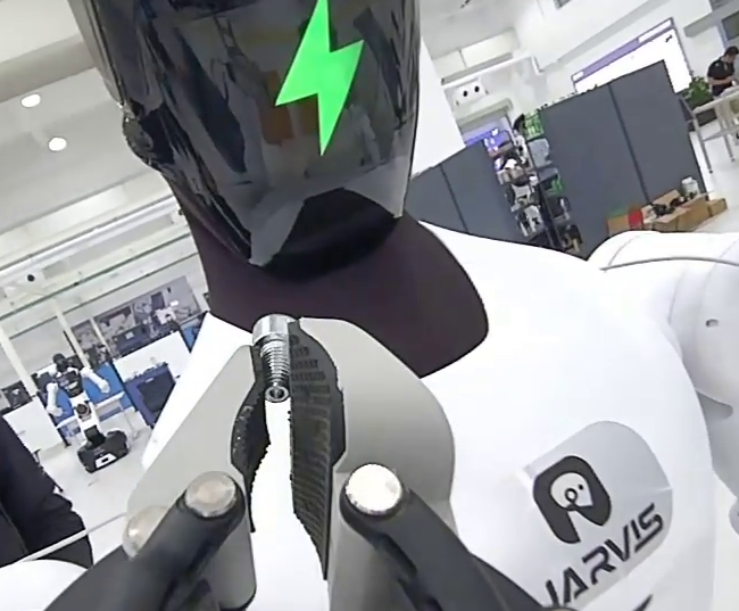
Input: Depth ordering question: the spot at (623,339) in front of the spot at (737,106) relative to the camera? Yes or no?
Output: Yes.
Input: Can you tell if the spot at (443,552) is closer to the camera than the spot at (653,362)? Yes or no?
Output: Yes.
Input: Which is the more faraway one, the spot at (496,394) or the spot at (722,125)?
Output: The spot at (722,125).
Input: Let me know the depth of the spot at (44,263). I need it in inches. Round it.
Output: Approximately 203 inches.
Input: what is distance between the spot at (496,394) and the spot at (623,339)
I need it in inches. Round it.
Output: Approximately 3 inches.
